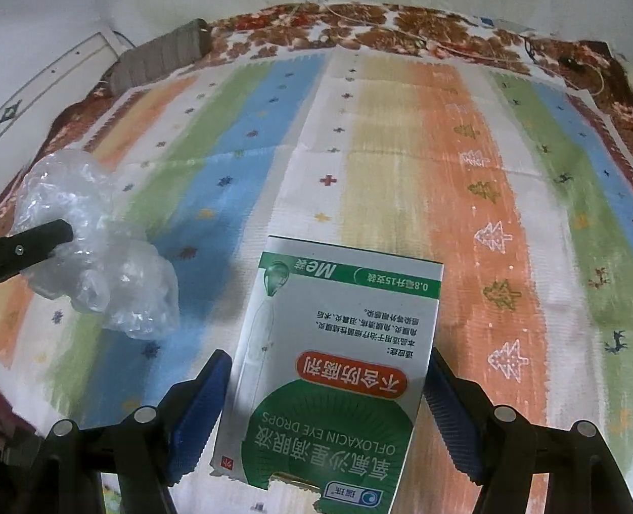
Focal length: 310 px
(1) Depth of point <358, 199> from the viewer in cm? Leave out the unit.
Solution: 34.5
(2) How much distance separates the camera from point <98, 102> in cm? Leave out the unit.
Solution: 76.7
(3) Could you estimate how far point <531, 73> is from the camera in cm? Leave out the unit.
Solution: 55.7
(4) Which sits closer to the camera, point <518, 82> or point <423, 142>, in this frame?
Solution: point <423, 142>
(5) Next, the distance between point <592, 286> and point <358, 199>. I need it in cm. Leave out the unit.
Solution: 29.1
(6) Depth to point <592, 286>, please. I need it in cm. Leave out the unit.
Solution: 24.1
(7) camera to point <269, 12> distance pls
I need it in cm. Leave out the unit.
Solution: 82.3
